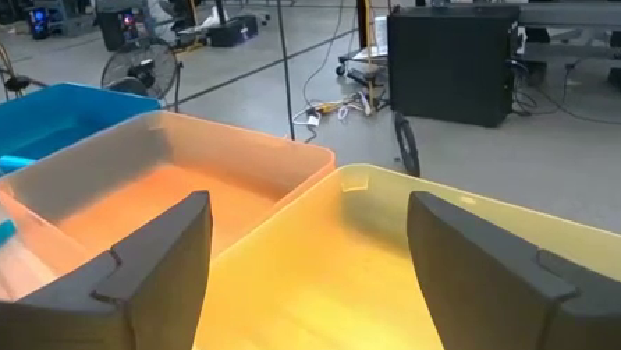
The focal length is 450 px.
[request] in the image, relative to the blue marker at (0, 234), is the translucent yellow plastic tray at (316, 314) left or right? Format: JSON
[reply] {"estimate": "right"}
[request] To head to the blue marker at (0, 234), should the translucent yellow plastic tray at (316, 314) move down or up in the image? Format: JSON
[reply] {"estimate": "up"}
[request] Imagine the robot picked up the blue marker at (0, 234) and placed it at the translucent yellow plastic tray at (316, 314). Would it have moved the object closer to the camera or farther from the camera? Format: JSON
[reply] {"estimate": "closer"}
